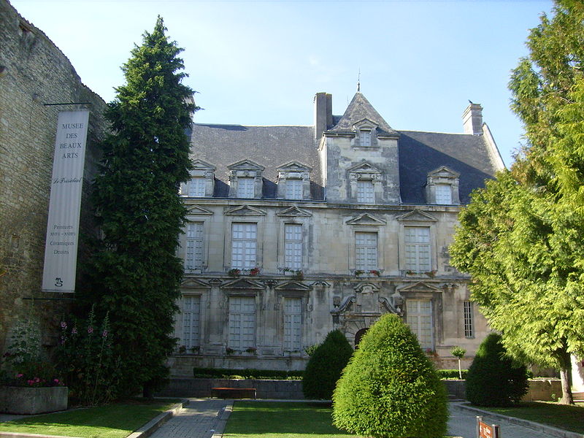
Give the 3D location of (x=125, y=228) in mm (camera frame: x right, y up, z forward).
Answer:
(-4670, -255, 15938)

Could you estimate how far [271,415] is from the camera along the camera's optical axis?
1358cm

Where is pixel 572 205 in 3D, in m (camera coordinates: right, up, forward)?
(5.54, 0.27, 11.23)

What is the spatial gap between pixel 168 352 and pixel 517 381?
402 inches

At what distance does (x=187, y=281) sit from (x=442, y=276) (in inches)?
416

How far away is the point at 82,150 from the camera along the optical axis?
48.8ft

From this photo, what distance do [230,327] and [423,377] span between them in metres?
14.6

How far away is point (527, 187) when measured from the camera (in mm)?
14305

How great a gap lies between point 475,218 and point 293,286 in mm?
7701

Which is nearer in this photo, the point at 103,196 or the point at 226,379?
the point at 103,196

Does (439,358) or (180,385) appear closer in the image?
(180,385)

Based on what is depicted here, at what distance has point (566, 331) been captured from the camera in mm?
12227

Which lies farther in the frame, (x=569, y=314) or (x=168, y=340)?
(x=168, y=340)

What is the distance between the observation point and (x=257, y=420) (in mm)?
12695

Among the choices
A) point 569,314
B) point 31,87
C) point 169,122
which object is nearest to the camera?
point 569,314

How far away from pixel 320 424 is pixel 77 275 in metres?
8.22

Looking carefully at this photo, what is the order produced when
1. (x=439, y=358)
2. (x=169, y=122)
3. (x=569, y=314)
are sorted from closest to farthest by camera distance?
(x=569, y=314) < (x=169, y=122) < (x=439, y=358)

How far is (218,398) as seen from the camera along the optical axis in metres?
18.1

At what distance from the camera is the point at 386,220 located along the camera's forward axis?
24.1 m

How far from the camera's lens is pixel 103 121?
728 inches

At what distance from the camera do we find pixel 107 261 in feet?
50.0

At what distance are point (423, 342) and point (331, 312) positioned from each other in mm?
3991

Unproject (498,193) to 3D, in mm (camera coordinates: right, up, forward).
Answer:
(6707, 819, 18516)
